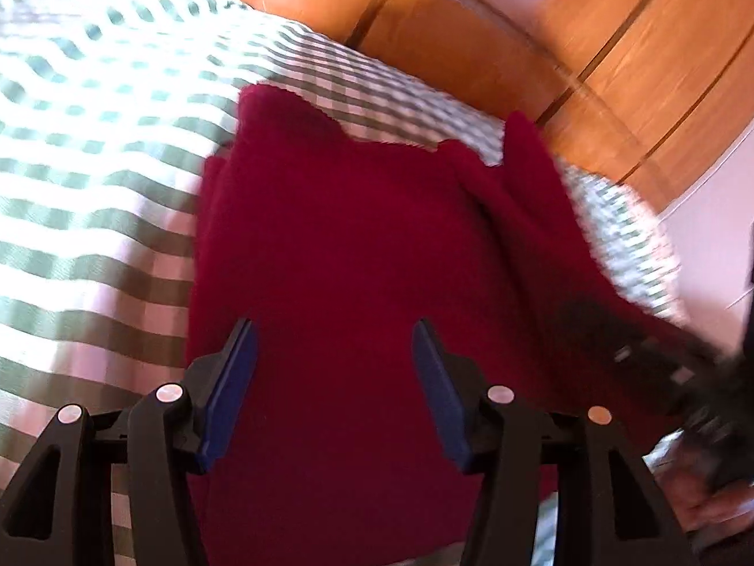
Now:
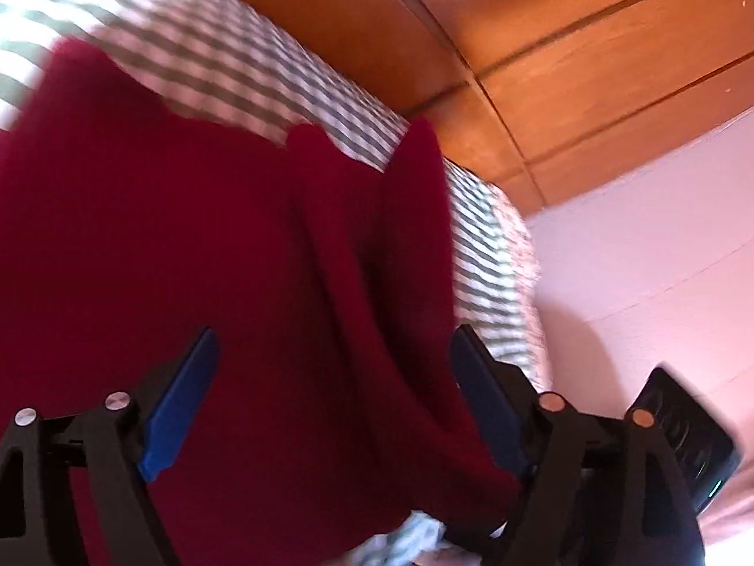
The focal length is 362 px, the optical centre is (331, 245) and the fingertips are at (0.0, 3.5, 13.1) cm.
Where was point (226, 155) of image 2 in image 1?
[404, 167]
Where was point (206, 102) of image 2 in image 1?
[370, 133]
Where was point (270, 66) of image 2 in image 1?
[410, 102]
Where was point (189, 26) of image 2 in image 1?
[334, 76]
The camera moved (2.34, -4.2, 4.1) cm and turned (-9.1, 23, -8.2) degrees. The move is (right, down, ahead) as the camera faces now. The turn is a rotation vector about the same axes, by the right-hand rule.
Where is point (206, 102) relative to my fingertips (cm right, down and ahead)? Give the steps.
In image 1: (370, 133)
Lens distortion: too large to triangulate
Estimated depth ≈ 22.2 cm
Right of the camera ≈ -8.6 cm
Down from the camera ≈ -9.8 cm
From the fingertips = (right, down, depth) - fingertips = (-8.6, -9.8, 22.2) - (0.0, 3.5, 13.1) = (-8.6, -13.3, 9.1) cm
Between the fingers? no
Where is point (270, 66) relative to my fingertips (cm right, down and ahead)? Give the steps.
In image 1: (410, 102)
Lens distortion: too large to triangulate
Estimated depth ≈ 29.6 cm
Right of the camera ≈ -5.6 cm
Down from the camera ≈ -16.3 cm
From the fingertips = (right, down, depth) - fingertips = (-5.6, -16.3, 29.6) - (0.0, 3.5, 13.1) = (-5.6, -19.8, 16.5) cm
Between the fingers? no
